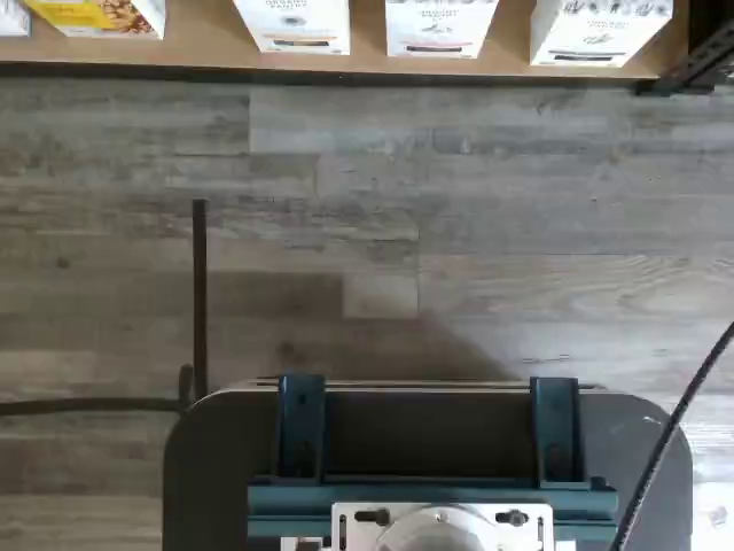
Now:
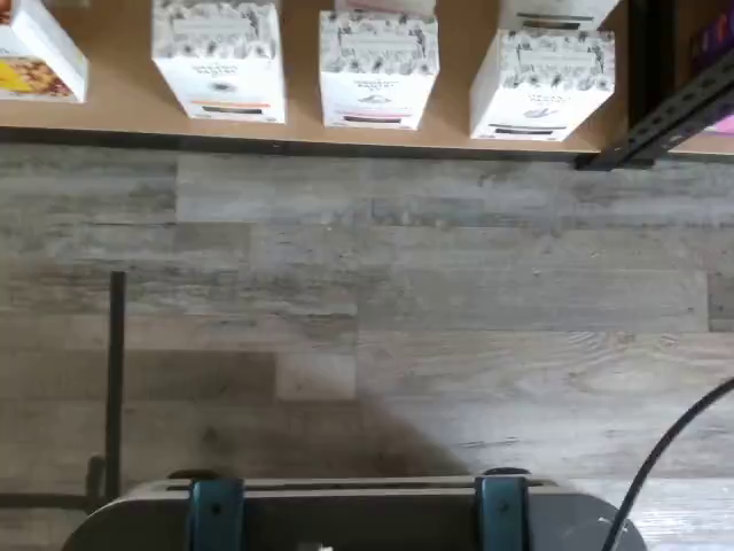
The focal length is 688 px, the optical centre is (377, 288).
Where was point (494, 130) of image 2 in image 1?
[554, 56]
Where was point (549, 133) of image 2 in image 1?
[609, 59]
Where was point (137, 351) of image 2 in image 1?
[217, 272]
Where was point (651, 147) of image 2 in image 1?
[711, 72]
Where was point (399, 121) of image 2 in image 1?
[460, 49]
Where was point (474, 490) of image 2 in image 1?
[529, 390]
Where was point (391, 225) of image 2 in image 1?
[451, 154]
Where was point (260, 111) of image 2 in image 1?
[327, 44]
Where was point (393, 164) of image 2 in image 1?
[454, 93]
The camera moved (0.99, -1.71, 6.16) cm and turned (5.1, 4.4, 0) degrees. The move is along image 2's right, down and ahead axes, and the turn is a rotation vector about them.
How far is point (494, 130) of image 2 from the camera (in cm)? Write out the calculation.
In image 1: (554, 56)
Lens distortion: small
Without the rotation = (554, 56) rotated by (-5.1, -4.4, 0) degrees = (495, 126)
Shift in y = 126 - 130 = -4 px, too small to triangulate
Depth: about 85.7 cm
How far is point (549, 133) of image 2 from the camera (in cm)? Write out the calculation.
In image 1: (609, 59)
Lens distortion: small
Without the rotation = (609, 59) rotated by (-5.1, -4.4, 0) degrees = (547, 129)
Shift in y = 129 - 133 = -4 px, too small to triangulate
Depth: about 86.1 cm
